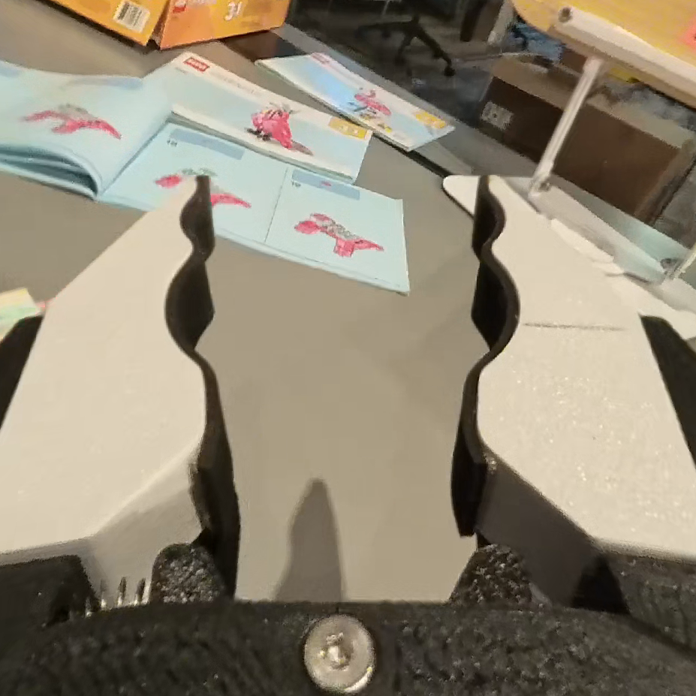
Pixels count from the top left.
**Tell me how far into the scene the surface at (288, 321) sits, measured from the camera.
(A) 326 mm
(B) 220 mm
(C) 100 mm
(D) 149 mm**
(A)

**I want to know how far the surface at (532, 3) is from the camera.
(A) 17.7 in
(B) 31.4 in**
(A)

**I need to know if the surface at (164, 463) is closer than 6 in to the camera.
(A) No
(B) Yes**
(B)

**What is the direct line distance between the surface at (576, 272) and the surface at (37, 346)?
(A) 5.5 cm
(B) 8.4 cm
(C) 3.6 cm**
(B)

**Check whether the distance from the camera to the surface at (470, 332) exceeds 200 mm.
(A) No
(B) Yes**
(B)

